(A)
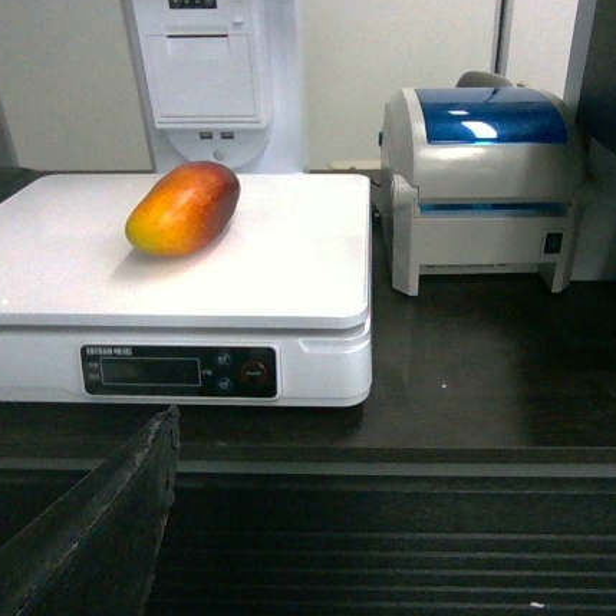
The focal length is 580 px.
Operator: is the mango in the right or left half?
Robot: Left.
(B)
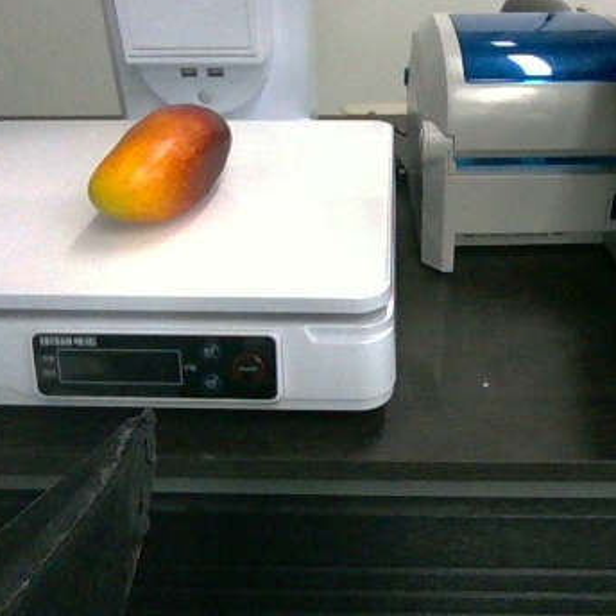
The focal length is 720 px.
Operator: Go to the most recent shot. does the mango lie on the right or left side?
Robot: Left.
